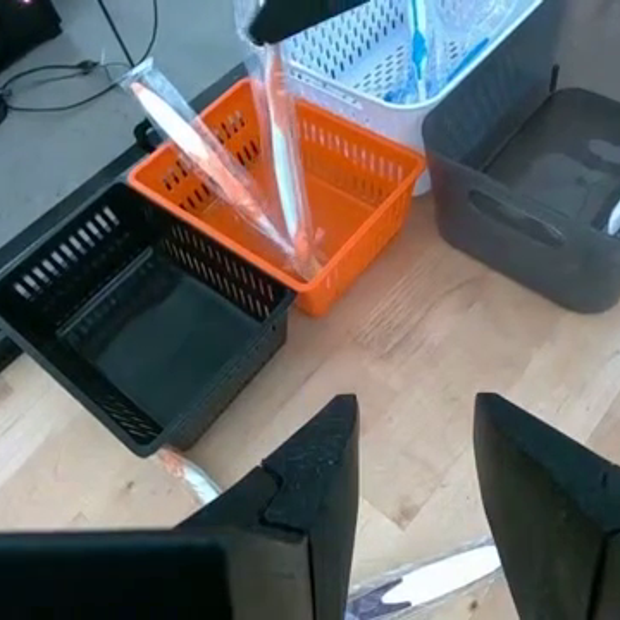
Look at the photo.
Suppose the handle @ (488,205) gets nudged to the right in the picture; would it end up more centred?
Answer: no
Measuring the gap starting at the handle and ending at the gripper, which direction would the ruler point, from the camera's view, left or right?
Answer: left
